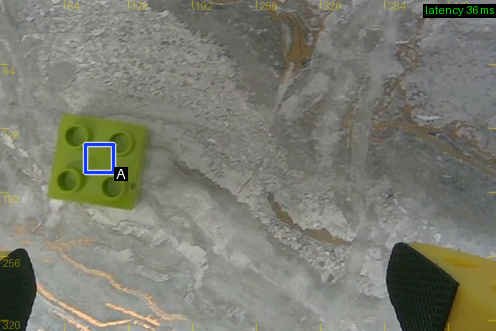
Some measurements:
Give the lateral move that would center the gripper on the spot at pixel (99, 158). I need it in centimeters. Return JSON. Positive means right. {"right_cm": -4.0}
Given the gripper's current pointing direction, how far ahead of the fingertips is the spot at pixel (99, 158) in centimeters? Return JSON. {"answer_cm": 5.4}
